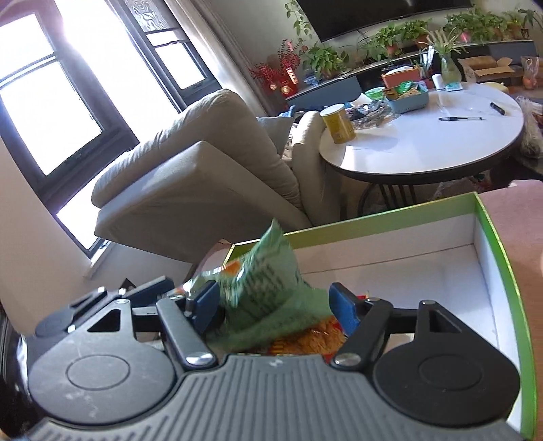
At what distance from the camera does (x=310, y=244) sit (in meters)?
0.272

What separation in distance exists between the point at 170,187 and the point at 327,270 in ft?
1.096

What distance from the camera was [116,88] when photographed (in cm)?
117.2

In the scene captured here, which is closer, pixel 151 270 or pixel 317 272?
pixel 317 272

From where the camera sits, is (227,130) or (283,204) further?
(283,204)

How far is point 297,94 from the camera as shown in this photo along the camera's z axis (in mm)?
2024

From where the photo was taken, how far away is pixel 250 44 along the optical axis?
6.383 ft

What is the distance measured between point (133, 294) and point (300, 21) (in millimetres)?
2433

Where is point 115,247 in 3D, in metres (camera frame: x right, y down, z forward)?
(-0.721, 0.096, 0.987)

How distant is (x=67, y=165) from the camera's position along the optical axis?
87.0 cm

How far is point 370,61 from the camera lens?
1.765 meters

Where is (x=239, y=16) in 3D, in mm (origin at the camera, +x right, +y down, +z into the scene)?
(-328, -1978, 1745)

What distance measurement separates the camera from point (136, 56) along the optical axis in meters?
1.303

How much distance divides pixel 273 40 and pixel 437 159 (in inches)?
83.83

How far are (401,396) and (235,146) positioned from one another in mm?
528

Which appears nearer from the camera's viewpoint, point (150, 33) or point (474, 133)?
point (474, 133)

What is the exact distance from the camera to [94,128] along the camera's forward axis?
103.0cm

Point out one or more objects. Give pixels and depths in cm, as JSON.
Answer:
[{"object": "orange-red snack pack", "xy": [312, 339], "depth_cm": 15.1}, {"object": "box", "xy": [407, 267], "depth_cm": 23.9}]
